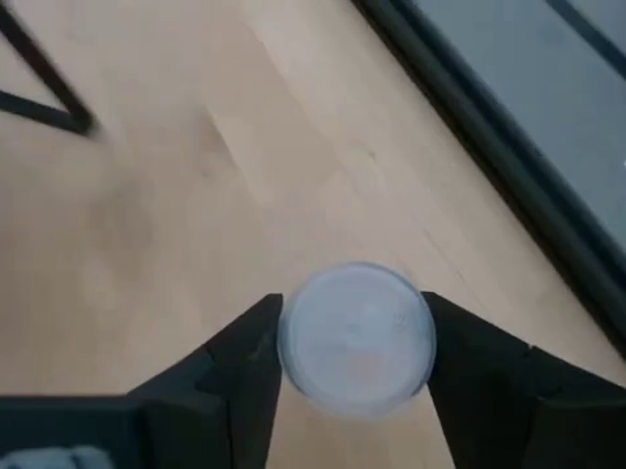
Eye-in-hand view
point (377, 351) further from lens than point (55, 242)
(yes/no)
no
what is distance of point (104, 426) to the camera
34 millimeters
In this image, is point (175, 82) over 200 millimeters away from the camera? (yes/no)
yes
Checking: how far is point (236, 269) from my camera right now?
203 millimeters
